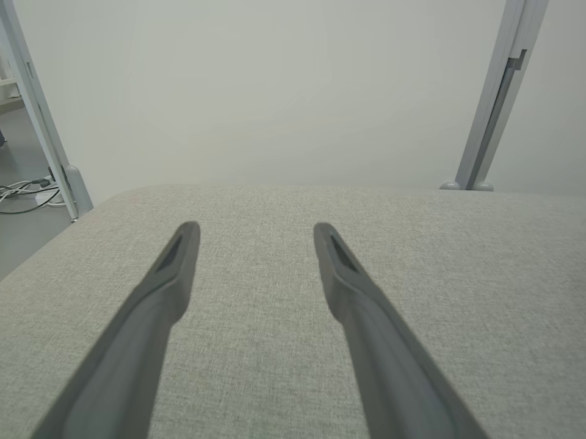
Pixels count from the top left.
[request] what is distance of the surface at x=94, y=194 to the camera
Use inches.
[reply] Depth: 31.7in.
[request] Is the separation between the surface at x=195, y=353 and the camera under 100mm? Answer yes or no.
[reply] no
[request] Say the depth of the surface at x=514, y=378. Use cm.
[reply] It's 17.6cm away.
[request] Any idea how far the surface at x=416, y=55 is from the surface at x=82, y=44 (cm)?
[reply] They're about 67.9cm apart.
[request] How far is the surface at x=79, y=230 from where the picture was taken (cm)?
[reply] About 32.4cm from the camera.
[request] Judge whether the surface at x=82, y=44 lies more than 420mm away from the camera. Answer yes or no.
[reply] yes
